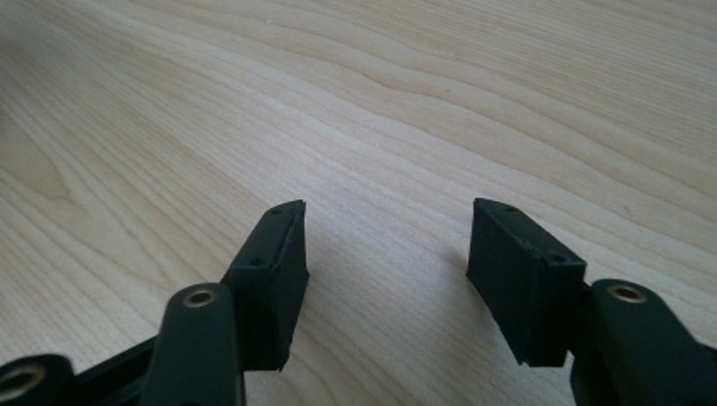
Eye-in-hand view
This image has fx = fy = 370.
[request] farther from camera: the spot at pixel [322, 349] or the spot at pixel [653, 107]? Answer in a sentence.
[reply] The spot at pixel [653, 107] sits farther back.
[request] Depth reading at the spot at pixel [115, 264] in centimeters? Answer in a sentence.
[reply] It's about 11.4 cm away.
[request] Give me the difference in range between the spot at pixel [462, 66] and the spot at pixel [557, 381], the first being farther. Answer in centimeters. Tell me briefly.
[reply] 6.5 cm, approximately.
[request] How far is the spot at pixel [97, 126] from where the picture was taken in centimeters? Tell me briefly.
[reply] 14.5 cm.
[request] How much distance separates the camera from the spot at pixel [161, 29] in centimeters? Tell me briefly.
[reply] About 17.6 cm from the camera.
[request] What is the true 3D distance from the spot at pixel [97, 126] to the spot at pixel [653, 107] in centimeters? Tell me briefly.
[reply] Estimated: 22.3 cm.
